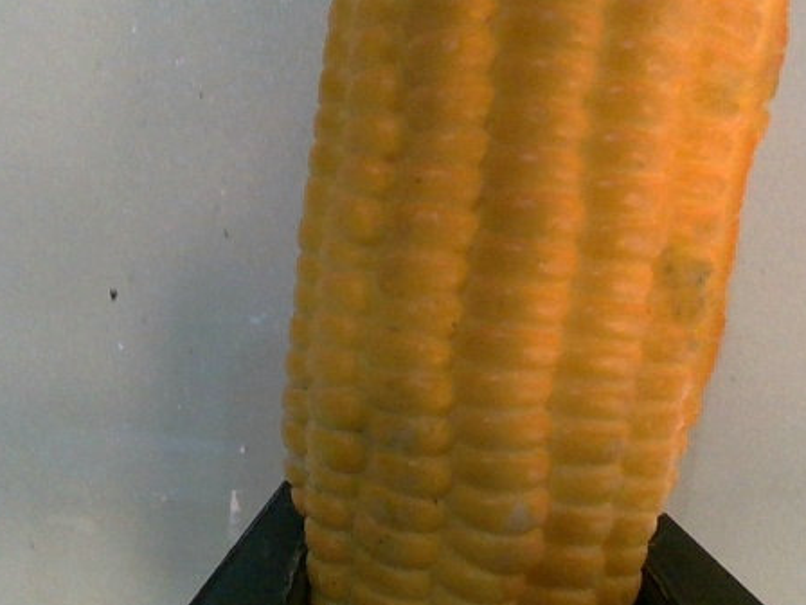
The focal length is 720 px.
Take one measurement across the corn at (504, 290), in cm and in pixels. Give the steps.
Physical size ~ 4.1 cm
Opposite edges: (298, 262), (722, 321)
Size in pixels = sqrt((722 - 298)**2 + (321 - 262)**2) = 428 px
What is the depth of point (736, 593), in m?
0.069
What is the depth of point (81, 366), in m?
0.117
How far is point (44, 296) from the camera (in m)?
0.116
